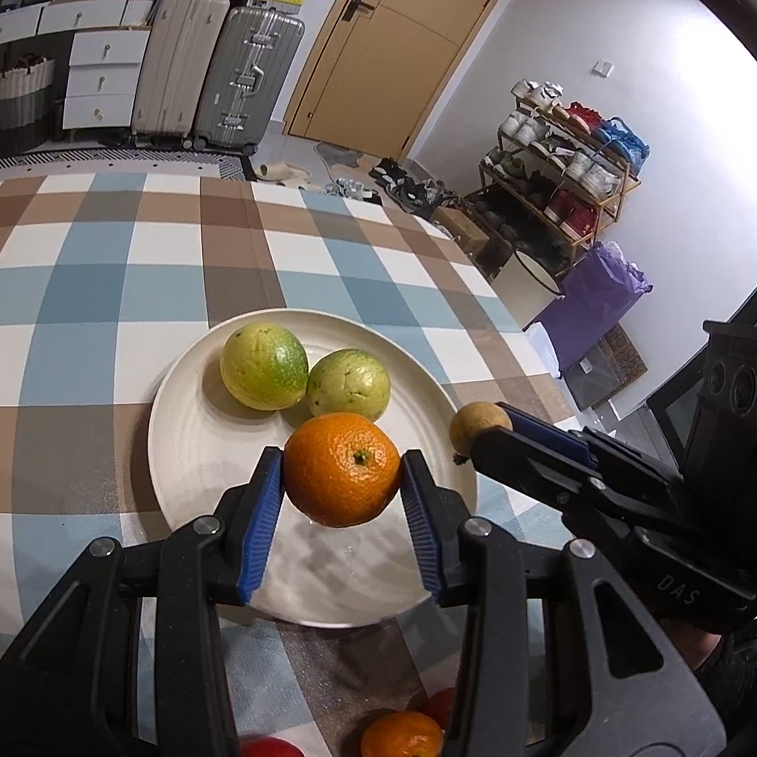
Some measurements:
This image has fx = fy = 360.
Is it true that the part of the shoe rack at <609, 208> is anywhere but the right half of the image?
=> no
Going sideways from the right border of the picture to the small brown fruit at <476, 416>, would the path cross the orange at <340, 463>'s horizontal position?
=> no
If objects are stored in an array ordered by image column, with index 0 at the left, which gets index 0: the small brown fruit at <476, 416> or the orange at <340, 463>?
=> the orange
